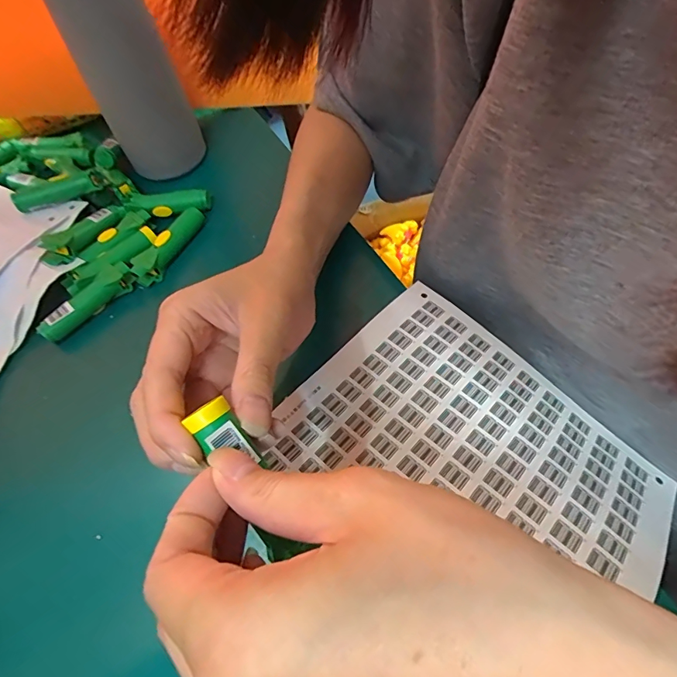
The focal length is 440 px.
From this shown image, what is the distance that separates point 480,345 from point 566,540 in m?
0.127

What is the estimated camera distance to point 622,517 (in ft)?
0.780

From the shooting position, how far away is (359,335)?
0.992 feet

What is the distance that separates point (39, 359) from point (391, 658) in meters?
0.346

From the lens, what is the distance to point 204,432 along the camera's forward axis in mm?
168

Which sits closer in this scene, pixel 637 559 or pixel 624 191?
pixel 624 191

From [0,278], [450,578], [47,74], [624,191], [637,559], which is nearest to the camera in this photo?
[450,578]

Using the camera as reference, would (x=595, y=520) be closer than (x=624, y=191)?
No

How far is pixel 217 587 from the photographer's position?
0.340 feet

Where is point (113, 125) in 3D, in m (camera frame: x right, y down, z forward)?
(-0.198, -0.187, 0.382)

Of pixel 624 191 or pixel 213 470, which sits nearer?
pixel 213 470

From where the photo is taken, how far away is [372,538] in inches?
4.08

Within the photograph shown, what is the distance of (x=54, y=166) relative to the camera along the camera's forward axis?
1.409ft

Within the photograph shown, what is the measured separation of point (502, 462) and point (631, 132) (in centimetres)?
17.3

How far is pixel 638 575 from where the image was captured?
8.52 inches

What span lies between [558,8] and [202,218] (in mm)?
298

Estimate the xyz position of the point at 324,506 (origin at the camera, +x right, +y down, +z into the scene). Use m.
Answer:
(-0.004, 0.047, 0.122)

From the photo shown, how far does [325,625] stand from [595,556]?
193 millimetres

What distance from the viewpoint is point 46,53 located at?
1.420 ft

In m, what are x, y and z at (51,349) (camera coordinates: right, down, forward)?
(-0.220, 0.009, 0.334)

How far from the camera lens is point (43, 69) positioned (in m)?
0.449

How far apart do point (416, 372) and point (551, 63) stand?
0.175m

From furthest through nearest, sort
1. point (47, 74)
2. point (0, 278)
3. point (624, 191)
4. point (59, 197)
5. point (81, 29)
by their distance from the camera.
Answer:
point (47, 74) → point (59, 197) → point (0, 278) → point (81, 29) → point (624, 191)
